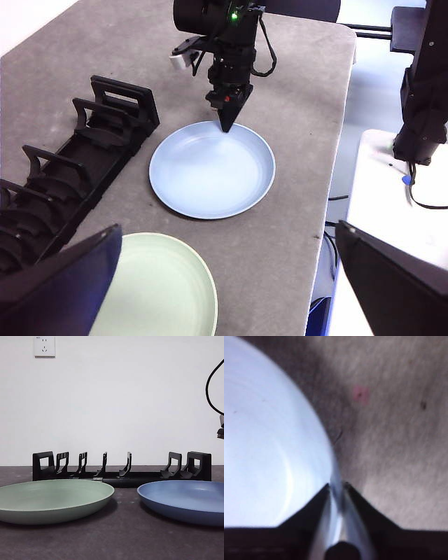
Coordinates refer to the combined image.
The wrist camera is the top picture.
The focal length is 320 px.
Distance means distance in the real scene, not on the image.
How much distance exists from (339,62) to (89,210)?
596 millimetres

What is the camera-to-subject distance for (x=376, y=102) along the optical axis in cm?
176.1

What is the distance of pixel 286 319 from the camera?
38.3 centimetres

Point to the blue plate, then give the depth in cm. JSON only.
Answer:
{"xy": [210, 172], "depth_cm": 52.4}

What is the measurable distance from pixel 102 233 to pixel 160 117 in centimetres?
52.1

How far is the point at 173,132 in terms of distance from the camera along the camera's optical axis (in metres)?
0.590

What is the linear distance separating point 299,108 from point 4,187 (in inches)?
19.72

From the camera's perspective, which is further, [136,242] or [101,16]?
[101,16]

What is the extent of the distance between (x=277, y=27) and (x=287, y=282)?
65.6 centimetres

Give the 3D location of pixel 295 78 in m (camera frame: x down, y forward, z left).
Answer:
(-0.192, 0.681, -0.140)

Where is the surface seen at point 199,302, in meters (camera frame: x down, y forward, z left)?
(0.164, 0.389, 0.036)

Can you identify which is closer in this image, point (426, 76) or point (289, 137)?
point (426, 76)

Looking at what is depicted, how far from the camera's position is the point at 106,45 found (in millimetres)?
779

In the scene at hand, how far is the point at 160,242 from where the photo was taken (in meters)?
0.427

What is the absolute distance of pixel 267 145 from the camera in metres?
0.533

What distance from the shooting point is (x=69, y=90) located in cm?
67.3

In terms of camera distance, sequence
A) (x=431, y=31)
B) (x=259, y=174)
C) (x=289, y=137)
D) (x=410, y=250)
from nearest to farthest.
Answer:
(x=431, y=31)
(x=410, y=250)
(x=259, y=174)
(x=289, y=137)

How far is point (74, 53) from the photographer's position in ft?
2.480
